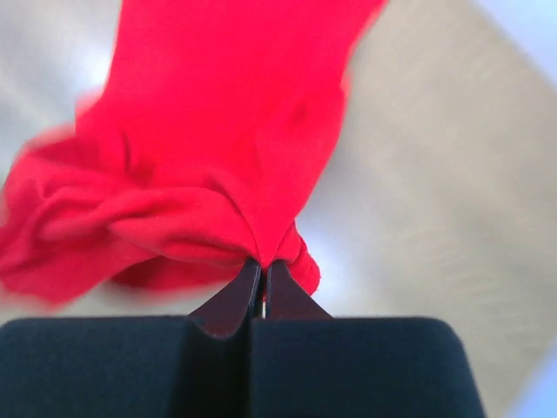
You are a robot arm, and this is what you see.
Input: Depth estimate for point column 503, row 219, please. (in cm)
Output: I'd estimate 42.0 cm.
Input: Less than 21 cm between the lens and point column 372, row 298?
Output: No
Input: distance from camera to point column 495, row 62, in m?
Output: 0.438 m or so.
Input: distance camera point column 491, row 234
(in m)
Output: Estimated at 0.416 m.
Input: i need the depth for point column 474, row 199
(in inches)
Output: That's 16.4 in.
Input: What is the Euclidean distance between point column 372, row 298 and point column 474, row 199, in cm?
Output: About 17.7 cm, straight-line.
